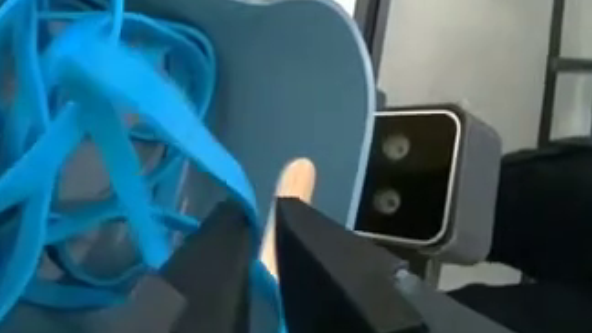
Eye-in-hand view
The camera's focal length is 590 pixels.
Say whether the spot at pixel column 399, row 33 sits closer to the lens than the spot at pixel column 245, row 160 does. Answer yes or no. No
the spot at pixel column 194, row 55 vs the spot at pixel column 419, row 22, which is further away For the spot at pixel column 194, row 55 versus the spot at pixel column 419, row 22, the deeper object is the spot at pixel column 419, row 22.
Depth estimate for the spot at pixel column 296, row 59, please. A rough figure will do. The camera is separated from the spot at pixel column 296, row 59 by 15 centimeters.
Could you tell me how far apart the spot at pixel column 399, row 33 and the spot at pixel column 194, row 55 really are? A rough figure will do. Taking depth into account, the spot at pixel column 399, row 33 and the spot at pixel column 194, row 55 are 141 centimeters apart.
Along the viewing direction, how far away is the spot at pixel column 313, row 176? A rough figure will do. The estimated depth of the spot at pixel column 313, row 176 from the camera is 15 centimeters.
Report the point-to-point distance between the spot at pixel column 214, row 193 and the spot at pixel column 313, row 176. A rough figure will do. The spot at pixel column 214, row 193 and the spot at pixel column 313, row 176 are 3 centimeters apart.
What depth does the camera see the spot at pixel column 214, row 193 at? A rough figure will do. The spot at pixel column 214, row 193 has a depth from the camera of 17 centimeters.
